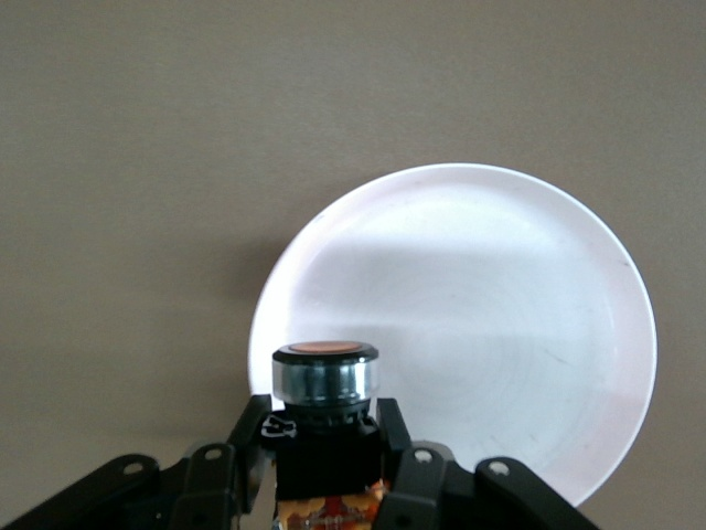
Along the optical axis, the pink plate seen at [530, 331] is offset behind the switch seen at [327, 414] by 7 cm.
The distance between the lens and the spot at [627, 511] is 22 cm.
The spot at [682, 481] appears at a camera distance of 22 cm.
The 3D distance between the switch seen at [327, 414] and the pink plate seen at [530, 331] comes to 12 cm.
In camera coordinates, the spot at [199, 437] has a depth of 22 cm.
